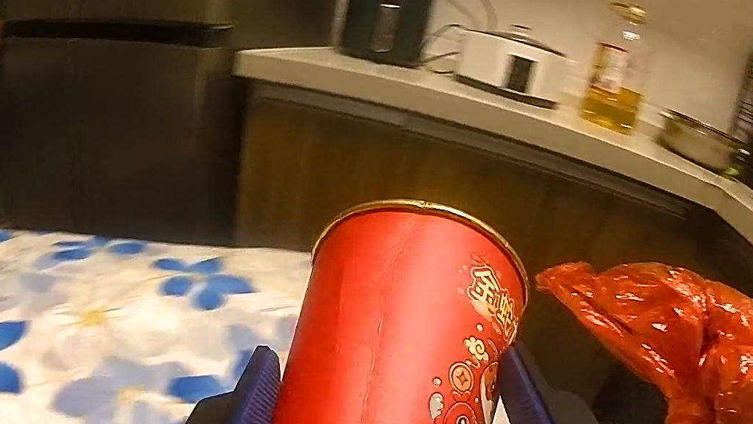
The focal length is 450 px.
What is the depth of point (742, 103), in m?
1.07
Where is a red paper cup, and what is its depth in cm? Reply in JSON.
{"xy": [393, 374], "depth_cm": 9.8}
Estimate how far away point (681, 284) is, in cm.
15.1
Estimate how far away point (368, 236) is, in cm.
12.8
